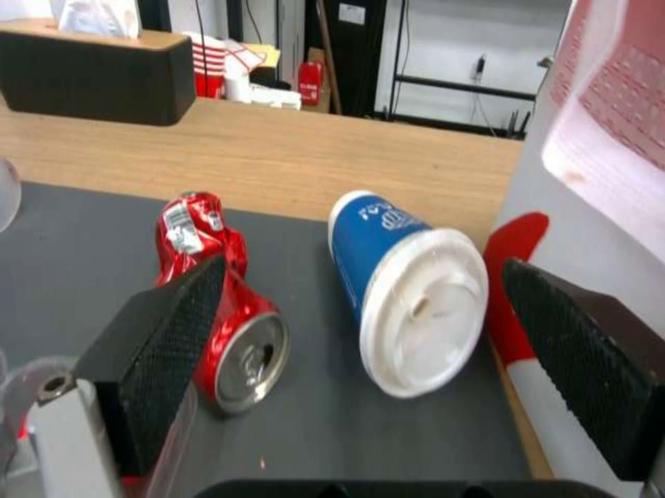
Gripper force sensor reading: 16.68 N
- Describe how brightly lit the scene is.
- The scene is brightly lit.
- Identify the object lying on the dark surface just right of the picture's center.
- It is a blue paper cup with a white lid.
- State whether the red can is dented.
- Yes, the red can is visibly dented.
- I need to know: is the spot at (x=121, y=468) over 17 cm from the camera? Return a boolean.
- false
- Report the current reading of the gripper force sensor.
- The gripper force sensor reads 16.68 N.
